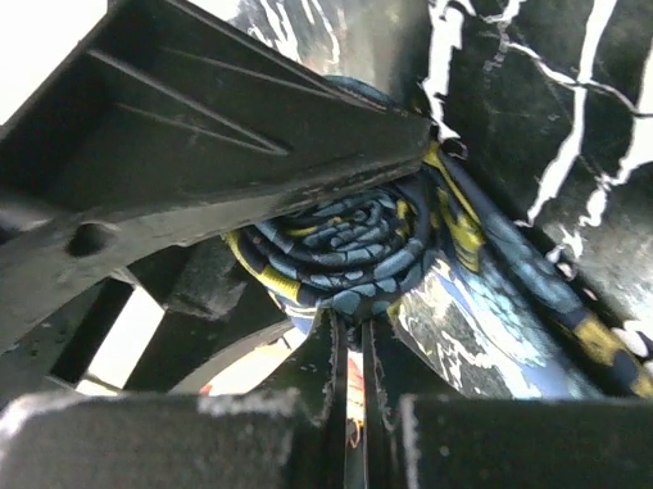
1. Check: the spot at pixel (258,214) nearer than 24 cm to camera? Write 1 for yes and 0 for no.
1
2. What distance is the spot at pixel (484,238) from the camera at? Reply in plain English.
Maybe 12.4 cm.
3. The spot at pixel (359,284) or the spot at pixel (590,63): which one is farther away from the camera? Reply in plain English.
The spot at pixel (359,284), I'd say.
